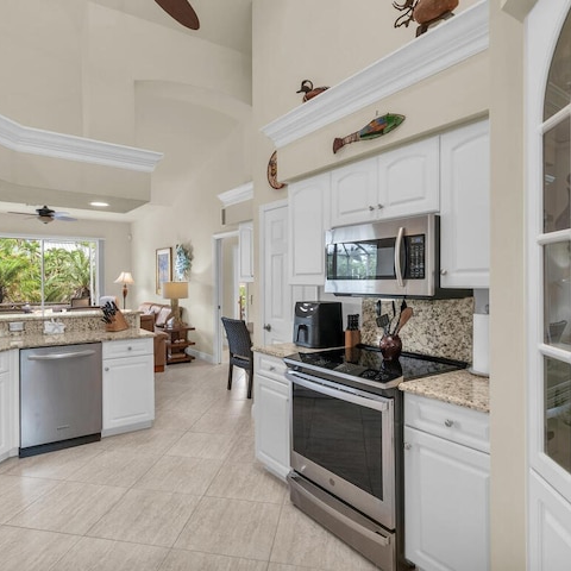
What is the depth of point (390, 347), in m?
2.30
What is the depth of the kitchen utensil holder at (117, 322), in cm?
394.5
